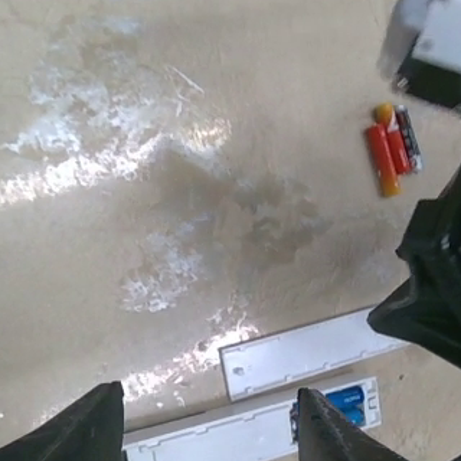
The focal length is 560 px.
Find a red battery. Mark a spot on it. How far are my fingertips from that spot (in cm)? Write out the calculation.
Where the fingertips would meet: pixel (208, 398), depth ≈ 14.8 cm
Red battery: pixel (376, 134), depth ≈ 33.2 cm
Forward = object depth - fingertip depth = 33.2 - 14.8 = 18.4 cm
Right of the fingertips ≈ 8.9 cm
Down from the fingertips ≈ -12.6 cm
Total distance = √(forward² + right² + down²) = √(18.4² + 8.9² + (-12.6)²) = 24.0 cm
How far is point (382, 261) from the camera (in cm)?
34.7
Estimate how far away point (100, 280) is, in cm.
27.4
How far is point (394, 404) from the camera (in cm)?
35.6
